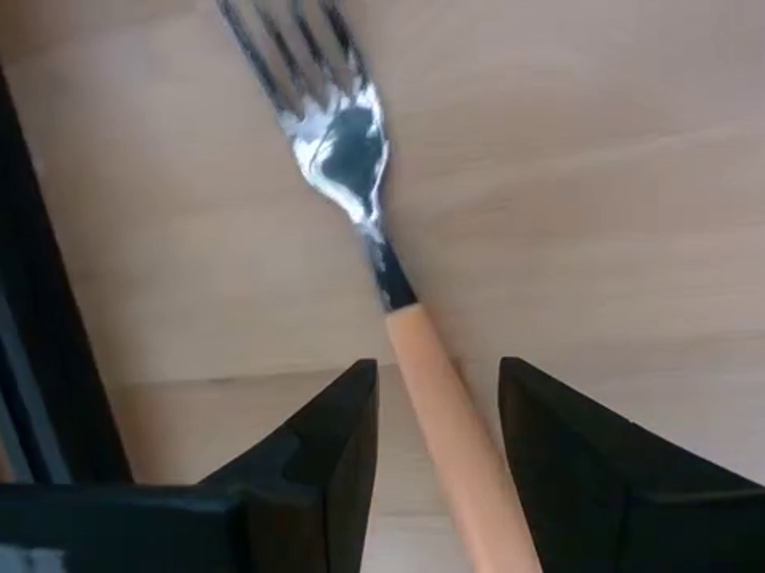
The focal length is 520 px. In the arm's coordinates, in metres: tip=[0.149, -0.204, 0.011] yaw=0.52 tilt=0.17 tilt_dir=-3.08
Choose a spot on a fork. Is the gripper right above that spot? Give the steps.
Fork: pixel (378, 239)
Spot straight below the gripper: (434, 352)
Offset right in the picture ~ -0.015 m
Offset up in the picture ~ 0.026 m
Picture right, in the arm's axes = (cos(yaw), sin(yaw)) = (cos(0.52), sin(0.52)) = (0.868, 0.497)
Picture up, in the arm's axes = (-sin(yaw), cos(yaw)) = (-0.497, 0.868)
Move = offset right * picture right + offset up * picture up = -0.015 * (0.868, 0.497) + 0.026 * (-0.497, 0.868) = (-0.026, 0.015) m
New position = tip + move = (0.149, -0.204) + (-0.026, 0.015) = (0.123, -0.189) m
Distance to move = sqrt((-0.026)**2 + 0.015**2) = 0.030 m
Lined up (within 0.02 m)? 0.030 >= 0.02, so no
